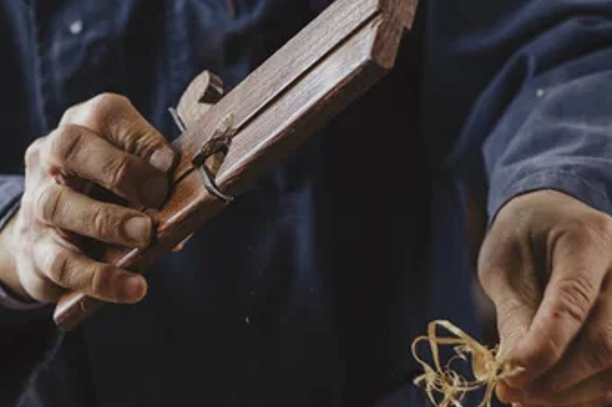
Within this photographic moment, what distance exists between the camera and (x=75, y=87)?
34.6 inches

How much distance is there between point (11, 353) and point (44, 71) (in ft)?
0.69

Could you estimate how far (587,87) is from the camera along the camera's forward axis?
0.83 metres

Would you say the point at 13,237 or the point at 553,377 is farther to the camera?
the point at 13,237

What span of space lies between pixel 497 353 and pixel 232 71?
33 centimetres

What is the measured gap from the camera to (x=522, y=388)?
0.64 m

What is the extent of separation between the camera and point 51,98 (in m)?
0.88

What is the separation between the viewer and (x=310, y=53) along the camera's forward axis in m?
0.60

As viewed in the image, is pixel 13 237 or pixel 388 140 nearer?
pixel 13 237

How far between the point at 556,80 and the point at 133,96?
1.01 ft

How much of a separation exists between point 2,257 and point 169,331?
143 millimetres

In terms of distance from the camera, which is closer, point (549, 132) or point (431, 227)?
point (549, 132)

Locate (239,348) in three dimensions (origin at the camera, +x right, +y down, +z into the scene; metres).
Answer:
(-0.05, 0.10, 0.85)

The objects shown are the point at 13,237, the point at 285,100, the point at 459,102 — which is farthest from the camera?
the point at 459,102

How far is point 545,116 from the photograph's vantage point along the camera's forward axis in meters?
0.81

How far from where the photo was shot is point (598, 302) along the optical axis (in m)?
0.66

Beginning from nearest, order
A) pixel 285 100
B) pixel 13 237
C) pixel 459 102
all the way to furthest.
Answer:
pixel 285 100
pixel 13 237
pixel 459 102

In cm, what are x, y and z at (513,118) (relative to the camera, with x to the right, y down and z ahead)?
(15, -6, 85)

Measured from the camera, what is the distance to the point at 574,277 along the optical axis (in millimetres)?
644

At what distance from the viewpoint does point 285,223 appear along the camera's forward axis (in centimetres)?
88

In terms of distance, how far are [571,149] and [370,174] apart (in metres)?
0.20

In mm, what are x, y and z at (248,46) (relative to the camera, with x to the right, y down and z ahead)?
(-42, -116, 881)

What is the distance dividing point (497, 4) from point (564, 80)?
0.10 metres
